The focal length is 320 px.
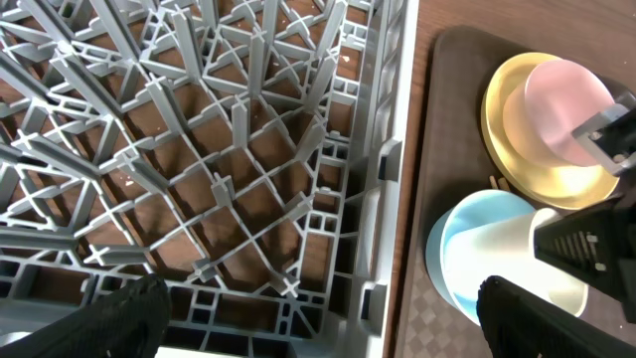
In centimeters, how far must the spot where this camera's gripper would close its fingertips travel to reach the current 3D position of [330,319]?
17.6

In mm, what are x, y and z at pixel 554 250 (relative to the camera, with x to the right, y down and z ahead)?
(175, 53, 239)

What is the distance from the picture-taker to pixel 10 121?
256mm

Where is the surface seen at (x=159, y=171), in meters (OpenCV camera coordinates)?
(-0.136, -0.007, 0.271)

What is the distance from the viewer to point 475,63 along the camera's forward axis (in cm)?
37.7

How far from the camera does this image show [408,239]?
0.312 metres

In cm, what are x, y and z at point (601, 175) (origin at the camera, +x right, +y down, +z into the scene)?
(31.9, -0.4, 36.2)

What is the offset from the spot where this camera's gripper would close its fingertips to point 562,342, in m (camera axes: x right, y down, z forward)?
(0.049, -0.001, -0.032)

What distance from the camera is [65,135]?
0.251 meters

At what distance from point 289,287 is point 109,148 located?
0.187m

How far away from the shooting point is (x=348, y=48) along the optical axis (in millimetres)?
339

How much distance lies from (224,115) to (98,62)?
111 mm

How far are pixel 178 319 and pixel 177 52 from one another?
0.764ft

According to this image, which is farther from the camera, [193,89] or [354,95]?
[354,95]

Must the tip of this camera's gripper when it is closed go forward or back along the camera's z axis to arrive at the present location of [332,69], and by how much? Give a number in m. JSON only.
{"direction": "forward", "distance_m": 0.144}

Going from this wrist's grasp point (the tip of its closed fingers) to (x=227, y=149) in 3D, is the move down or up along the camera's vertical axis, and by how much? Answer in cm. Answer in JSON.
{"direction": "up", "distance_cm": 6.0}

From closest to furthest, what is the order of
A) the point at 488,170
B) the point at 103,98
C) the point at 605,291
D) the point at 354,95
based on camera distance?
the point at 605,291 < the point at 103,98 < the point at 354,95 < the point at 488,170

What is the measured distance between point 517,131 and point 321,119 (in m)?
0.203

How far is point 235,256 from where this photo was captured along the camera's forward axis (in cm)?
26.9

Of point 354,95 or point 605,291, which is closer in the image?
point 605,291

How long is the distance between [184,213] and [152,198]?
2.8cm

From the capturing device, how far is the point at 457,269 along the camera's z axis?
11.33 inches

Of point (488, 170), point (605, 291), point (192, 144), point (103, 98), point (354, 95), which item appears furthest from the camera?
point (488, 170)

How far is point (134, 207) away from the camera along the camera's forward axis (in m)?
0.261

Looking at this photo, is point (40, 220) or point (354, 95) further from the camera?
point (354, 95)

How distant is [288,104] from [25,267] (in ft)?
0.776

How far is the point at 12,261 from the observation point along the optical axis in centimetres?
22.6
